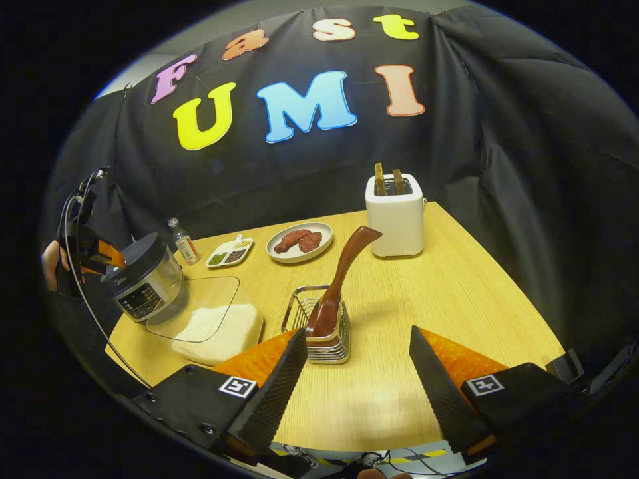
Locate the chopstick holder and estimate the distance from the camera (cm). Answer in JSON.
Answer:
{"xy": [331, 352], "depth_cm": 25.0}

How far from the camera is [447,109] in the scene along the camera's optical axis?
0.582 meters

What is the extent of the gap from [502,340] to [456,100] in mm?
940

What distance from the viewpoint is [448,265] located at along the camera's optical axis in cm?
39.3

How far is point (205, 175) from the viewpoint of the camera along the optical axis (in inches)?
31.44

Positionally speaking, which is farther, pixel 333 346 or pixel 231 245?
pixel 231 245

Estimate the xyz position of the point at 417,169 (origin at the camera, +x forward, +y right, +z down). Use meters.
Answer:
(0.736, 0.376, -0.318)

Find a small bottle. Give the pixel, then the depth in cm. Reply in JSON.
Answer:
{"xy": [183, 243], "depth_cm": 67.1}

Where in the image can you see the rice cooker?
[147,283]

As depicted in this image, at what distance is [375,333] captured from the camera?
30.3cm

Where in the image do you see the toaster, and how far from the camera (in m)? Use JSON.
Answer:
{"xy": [396, 213], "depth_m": 0.405}

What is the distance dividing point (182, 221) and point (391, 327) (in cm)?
103.7

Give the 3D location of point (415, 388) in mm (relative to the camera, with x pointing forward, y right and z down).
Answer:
(194, 116, 226)

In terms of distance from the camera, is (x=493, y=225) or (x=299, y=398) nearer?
(x=299, y=398)

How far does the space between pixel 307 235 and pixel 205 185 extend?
0.571m

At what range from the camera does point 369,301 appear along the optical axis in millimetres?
373

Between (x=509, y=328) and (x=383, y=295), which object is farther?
(x=383, y=295)

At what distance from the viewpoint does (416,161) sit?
0.721 meters

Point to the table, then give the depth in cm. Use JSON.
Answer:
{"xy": [436, 293], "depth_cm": 33.8}

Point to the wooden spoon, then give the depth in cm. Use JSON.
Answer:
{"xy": [341, 279], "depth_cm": 27.2}

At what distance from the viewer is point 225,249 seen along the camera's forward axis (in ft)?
2.380

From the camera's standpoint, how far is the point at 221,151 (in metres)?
0.749

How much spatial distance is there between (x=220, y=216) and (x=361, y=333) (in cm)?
82.0
